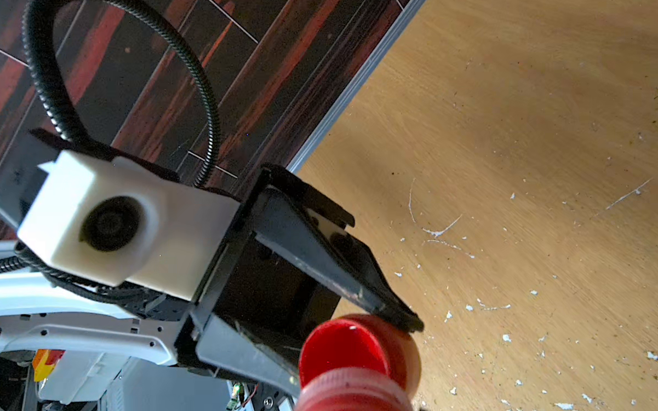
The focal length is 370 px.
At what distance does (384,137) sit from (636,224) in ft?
1.135

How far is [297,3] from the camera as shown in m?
0.672

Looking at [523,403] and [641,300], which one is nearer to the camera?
[641,300]

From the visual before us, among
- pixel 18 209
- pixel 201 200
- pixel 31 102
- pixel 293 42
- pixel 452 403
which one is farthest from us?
pixel 293 42

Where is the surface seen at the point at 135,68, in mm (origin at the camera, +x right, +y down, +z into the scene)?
(-310, -204, 617)

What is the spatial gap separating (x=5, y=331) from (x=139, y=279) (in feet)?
1.023

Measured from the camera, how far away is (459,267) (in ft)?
1.409

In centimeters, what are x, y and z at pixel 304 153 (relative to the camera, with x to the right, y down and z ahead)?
(-4.8, -9.9, 78.2)

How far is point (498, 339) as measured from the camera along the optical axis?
37.2cm

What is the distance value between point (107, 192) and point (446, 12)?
0.607m

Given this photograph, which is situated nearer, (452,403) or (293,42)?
(452,403)

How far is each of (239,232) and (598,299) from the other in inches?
13.20

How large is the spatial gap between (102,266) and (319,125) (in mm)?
706

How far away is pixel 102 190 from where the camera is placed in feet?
0.386

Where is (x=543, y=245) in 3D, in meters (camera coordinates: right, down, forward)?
(0.225, 0.040, 0.377)

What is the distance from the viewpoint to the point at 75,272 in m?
0.123

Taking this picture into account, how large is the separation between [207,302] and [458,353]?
32.0 centimetres

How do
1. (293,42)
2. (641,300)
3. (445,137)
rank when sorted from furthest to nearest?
(293,42), (445,137), (641,300)

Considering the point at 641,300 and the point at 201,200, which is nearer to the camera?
the point at 201,200

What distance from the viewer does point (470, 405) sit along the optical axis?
367mm

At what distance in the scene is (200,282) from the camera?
0.593 feet

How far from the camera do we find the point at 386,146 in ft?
1.905

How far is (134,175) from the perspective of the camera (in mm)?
127
